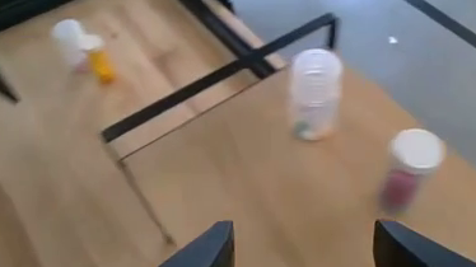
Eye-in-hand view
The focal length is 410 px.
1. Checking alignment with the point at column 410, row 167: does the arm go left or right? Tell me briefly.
The point at column 410, row 167? right.
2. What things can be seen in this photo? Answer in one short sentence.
There are several small bottles or jars on wooden surfaces, some black bars, and the dark tips of a gripper.
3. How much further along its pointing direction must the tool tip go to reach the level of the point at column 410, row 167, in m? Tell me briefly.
The point at column 410, row 167: 0.114 m.
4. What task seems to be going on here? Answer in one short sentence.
A gripper seems to be moving over a table, perhaps to pick up or move one of the small containers.
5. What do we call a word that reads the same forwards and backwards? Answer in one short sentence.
A word that reads the same forwards and backwards is called a palindrome.
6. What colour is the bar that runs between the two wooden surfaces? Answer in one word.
Black
